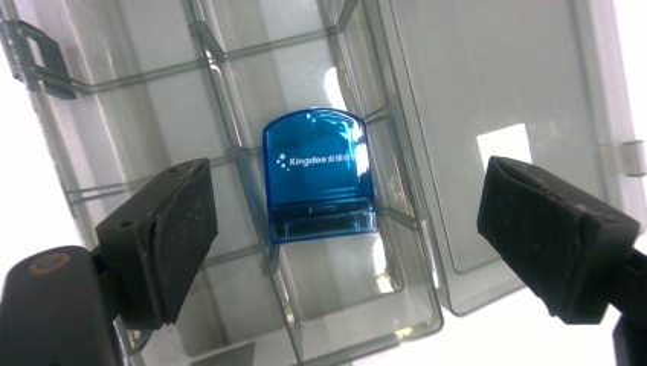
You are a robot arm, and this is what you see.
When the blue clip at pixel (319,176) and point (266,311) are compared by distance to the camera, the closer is the blue clip at pixel (319,176).
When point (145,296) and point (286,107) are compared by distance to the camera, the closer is point (145,296).
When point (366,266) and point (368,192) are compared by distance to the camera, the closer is point (368,192).
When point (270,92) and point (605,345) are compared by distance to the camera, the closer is point (270,92).
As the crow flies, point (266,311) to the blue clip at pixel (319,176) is 8.0 cm.
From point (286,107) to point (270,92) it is 1.1 cm.
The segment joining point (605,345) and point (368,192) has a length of 18.5 cm.
